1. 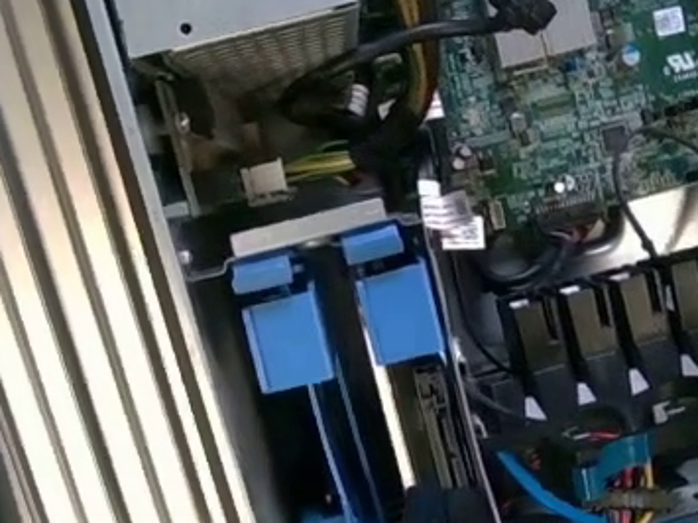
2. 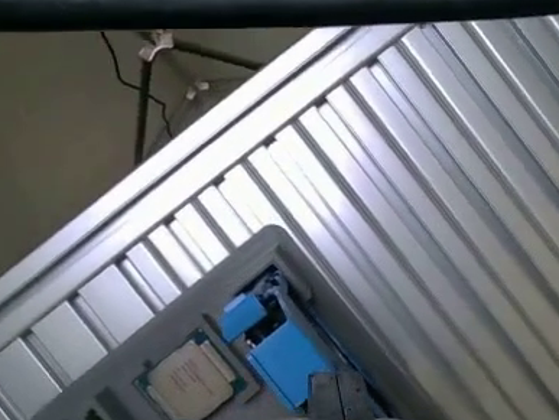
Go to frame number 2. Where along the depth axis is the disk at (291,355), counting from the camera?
Around 19.5 centimetres.
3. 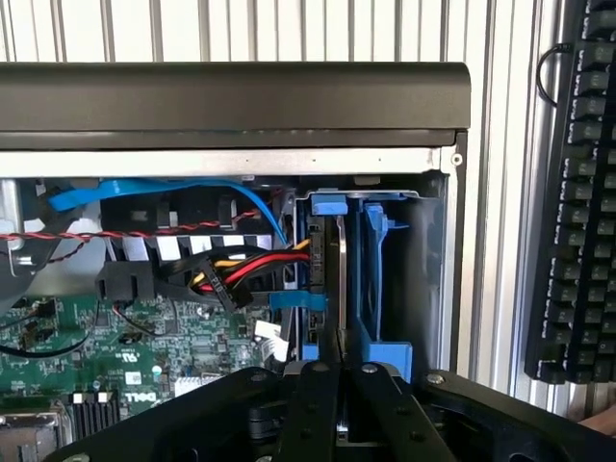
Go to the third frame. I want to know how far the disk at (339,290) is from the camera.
Around 18.9 centimetres.
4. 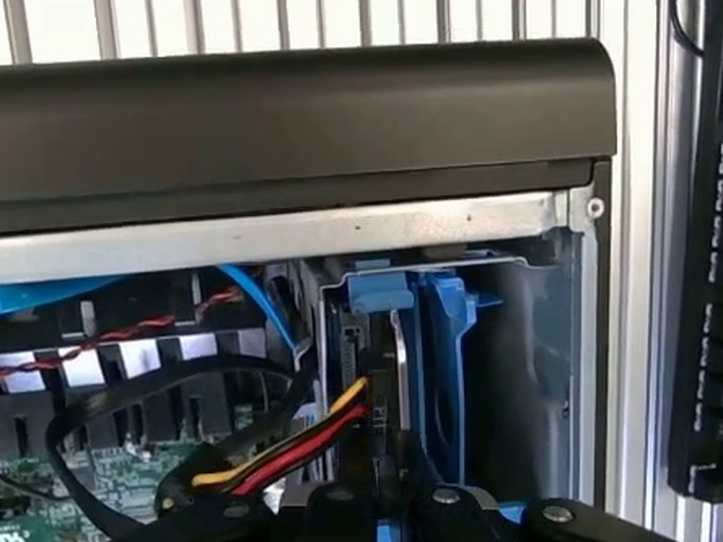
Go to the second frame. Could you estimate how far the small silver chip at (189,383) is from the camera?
Around 33.9 centimetres.
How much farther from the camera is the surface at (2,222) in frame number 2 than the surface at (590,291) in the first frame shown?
96.4 centimetres.
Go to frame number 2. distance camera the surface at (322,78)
Around 36.0 centimetres.
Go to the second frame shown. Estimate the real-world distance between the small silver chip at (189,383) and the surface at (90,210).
Around 12.6 centimetres.
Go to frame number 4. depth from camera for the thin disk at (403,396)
Around 18.6 centimetres.
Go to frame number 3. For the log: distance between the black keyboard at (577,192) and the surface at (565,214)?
Around 2.0 centimetres.
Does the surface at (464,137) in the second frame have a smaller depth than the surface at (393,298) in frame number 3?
No.
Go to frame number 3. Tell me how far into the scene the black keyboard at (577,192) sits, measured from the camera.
Around 30.5 centimetres.
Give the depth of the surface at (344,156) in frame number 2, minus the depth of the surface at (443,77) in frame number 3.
19.7 centimetres.
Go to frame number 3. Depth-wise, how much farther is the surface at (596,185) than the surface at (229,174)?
Around 14.8 centimetres.
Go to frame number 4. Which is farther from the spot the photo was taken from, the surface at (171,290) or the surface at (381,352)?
The surface at (171,290).
